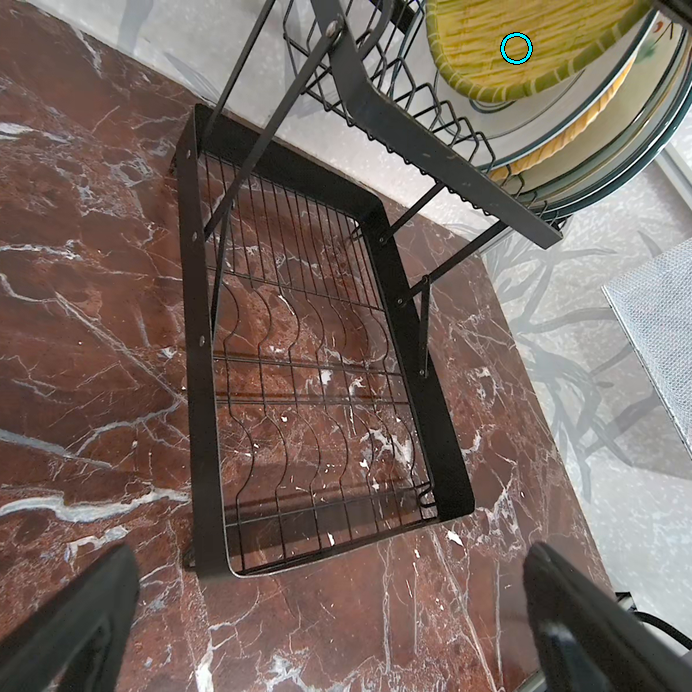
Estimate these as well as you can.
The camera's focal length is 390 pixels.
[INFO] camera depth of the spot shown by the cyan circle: 255 millimetres
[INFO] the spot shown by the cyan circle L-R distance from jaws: 123 millimetres right
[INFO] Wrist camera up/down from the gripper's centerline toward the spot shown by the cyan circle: Up
